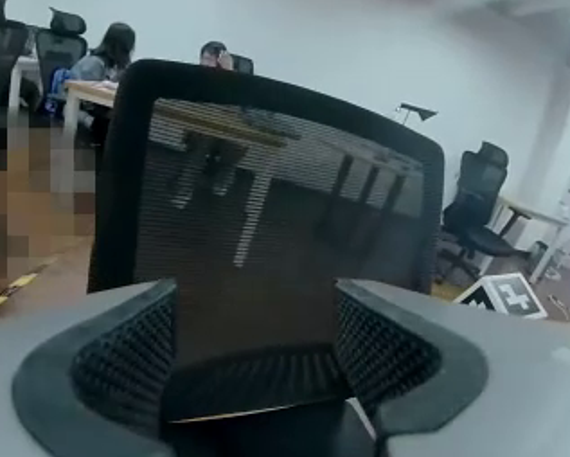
**So how much further back is the spot at pixel (29, 44) than the spot at pixel (335, 231), then?
Options: 0.5 m | 0.2 m | 2.0 m | 1.0 m**
1.0 m

**Along the viewing direction, how far away is the spot at pixel (259, 189)?
Options: 0.3 m | 0.2 m**
0.3 m

**Find the difference in distance from the camera, the spot at pixel (491, 15) versus the spot at pixel (229, 175).
Options: 1.6 m | 0.7 m | 1.1 m**
1.6 m

**So which is further, the spot at pixel (133, 40) or the spot at pixel (491, 103)?
Options: the spot at pixel (133, 40) | the spot at pixel (491, 103)**
the spot at pixel (491, 103)

